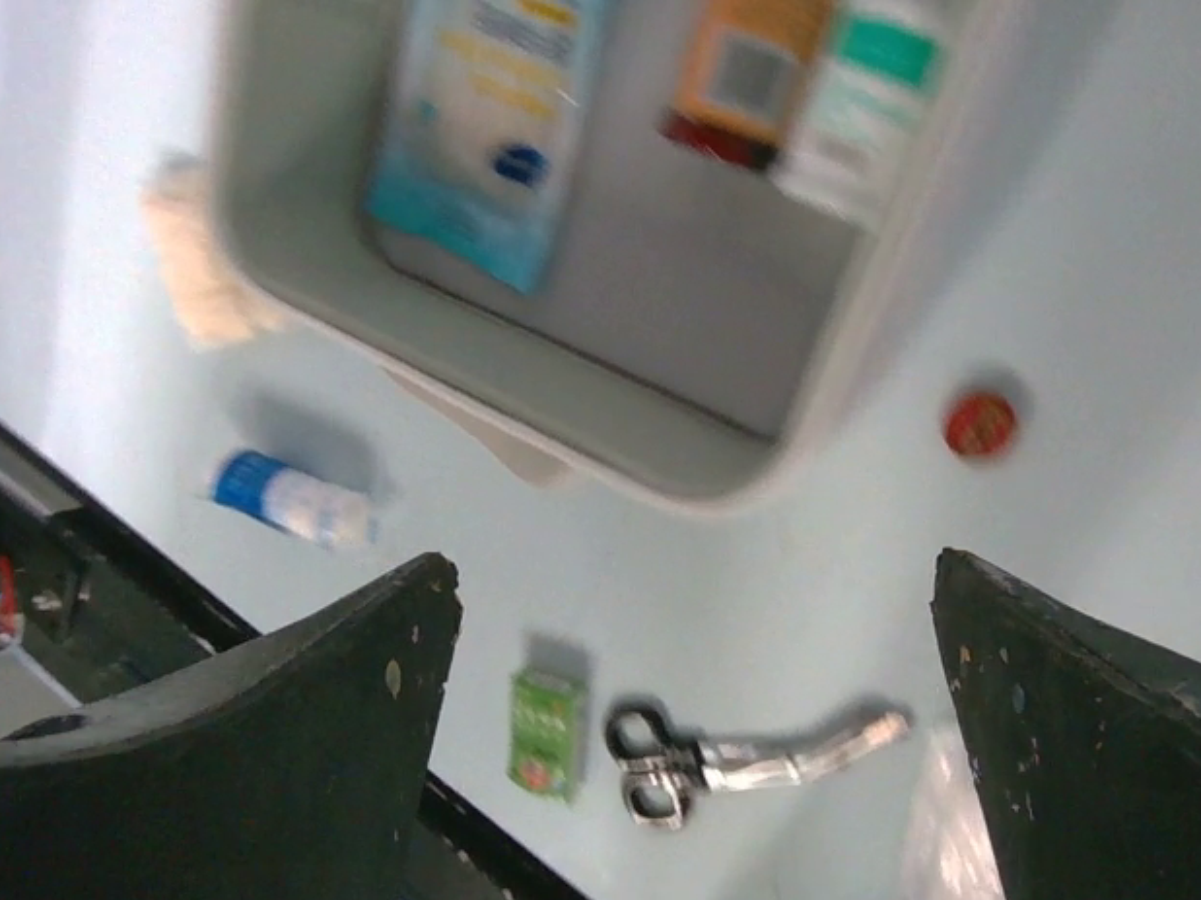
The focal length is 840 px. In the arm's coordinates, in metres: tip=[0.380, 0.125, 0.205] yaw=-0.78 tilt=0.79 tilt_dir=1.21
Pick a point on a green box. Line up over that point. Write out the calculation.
Green box: pixel (543, 766)
Going straight down, the gripper lands at: (884, 436)
Gap right in the picture ≈ -0.154 m
Gap up in the picture ≈ -0.166 m
Picture right, in the arm's axes = (cos(yaw), sin(yaw)) = (cos(-0.78), sin(-0.78)) = (0.711, -0.703)
Picture up, in the arm's axes = (-sin(yaw), cos(yaw)) = (0.703, 0.711)
Move = gap right × picture right + gap up × picture up = -0.154 × (0.711, -0.703) + (-0.166) × (0.703, 0.711) = (-0.226, -0.010) m
Goal = tip + move = (0.380, 0.125) + (-0.226, -0.010) = (0.154, 0.115) m
Distance to move = √((-0.226)² + (-0.010)²) = 0.226 m
Lined up before moving (within 0.02 m)? 0.226 ≥ 0.02, so no
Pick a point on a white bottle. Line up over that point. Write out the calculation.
White bottle: pixel (857, 121)
Going straight down, the gripper lands at: (884, 436)
Gap right in the picture ≈ 0.000 m
Gap up in the picture ≈ 0.103 m
Picture right, in the arm's axes = (cos(yaw), sin(yaw)) = (cos(-0.78), sin(-0.78)) = (0.711, -0.703)
Picture up, in the arm's axes = (-sin(yaw), cos(yaw)) = (0.703, 0.711)
Move = gap right × picture right + gap up × picture up = 0.000 × (0.711, -0.703) + 0.103 × (0.703, 0.711) = (0.072, 0.073) m
Goal = tip + move = (0.380, 0.125) + (0.072, 0.073) = (0.452, 0.198) m
Distance to move = √(0.072² + 0.073²) = 0.103 m
Lined up before moving (within 0.02 m)? 0.103 ≥ 0.02, so no
